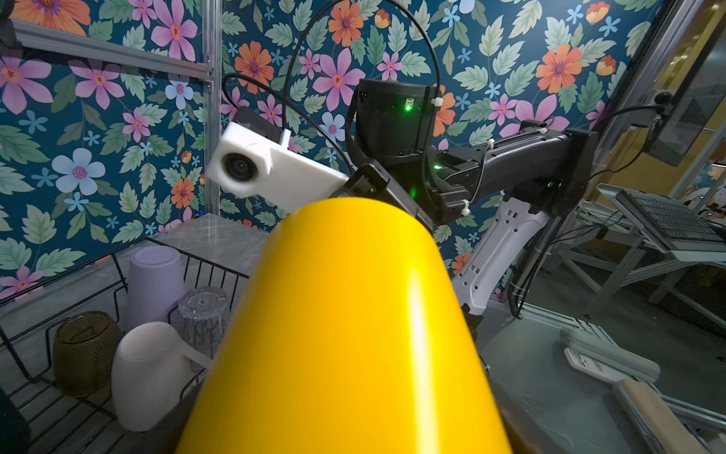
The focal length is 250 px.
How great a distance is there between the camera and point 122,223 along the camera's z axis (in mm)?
616

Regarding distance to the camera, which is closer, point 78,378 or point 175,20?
point 78,378

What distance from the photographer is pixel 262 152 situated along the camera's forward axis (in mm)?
156

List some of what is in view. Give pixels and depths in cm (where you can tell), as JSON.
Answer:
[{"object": "olive-amber glass", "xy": [84, 350]}, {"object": "lilac tumbler", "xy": [154, 283], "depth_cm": 37.0}, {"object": "dish rack", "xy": [204, 261]}, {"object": "clear glass", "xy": [202, 314]}, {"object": "yellow mug", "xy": [353, 334]}]

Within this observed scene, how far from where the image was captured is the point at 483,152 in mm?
297

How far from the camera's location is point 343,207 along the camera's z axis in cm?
9.2

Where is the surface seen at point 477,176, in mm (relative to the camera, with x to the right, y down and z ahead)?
(144, -56, 282)

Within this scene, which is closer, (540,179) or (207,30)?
(540,179)

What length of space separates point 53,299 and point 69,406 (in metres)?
0.233

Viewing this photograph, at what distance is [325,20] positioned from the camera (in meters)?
0.639

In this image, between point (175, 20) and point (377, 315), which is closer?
point (377, 315)

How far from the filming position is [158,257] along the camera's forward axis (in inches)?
14.99

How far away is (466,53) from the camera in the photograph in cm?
59.4

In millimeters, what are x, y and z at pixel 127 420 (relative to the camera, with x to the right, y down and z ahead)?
(-267, 216, 305)

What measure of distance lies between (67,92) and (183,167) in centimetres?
29.9

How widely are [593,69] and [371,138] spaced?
663 mm

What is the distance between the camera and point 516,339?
0.646 meters

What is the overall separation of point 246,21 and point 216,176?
74.0 cm
